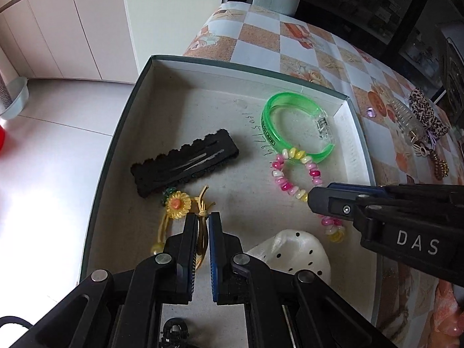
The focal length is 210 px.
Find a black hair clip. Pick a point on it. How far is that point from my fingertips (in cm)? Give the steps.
Where the fingertips would meet: at (203, 219), depth ≈ 13.1 cm
Black hair clip: at (183, 165), depth ≈ 14.6 cm
Ahead = object depth - fingertip depth = 14.6 - 13.1 = 1.5 cm
Right of the fingertips ≈ -1.4 cm
Down from the fingertips ≈ -3.5 cm
Distance = sqrt(ahead^2 + right^2 + down^2) = sqrt(1.5^2 + (-1.4)^2 + (-3.5)^2) = 4.1 cm
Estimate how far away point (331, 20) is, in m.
0.54
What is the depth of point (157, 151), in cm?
15.8
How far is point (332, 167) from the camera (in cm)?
16.6
